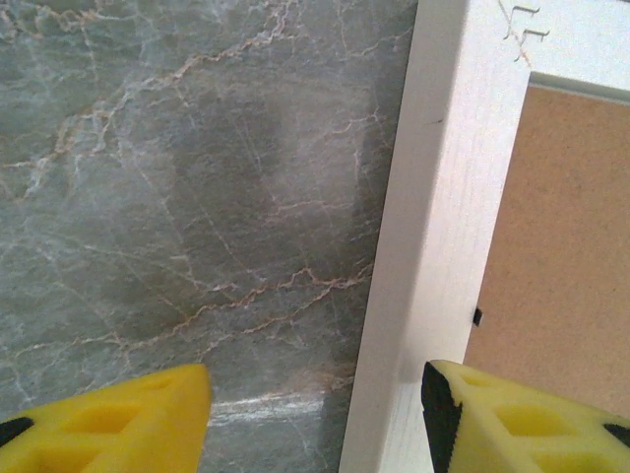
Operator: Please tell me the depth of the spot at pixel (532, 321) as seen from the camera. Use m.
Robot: 0.125
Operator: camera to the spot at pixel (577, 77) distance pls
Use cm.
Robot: 8.7
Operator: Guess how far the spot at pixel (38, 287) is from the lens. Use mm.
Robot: 96
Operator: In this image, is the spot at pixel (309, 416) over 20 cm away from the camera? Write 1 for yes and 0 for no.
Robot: 0
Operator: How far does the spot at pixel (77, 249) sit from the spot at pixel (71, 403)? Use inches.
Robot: 1.6
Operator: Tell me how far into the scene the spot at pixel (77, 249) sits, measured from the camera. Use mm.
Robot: 96
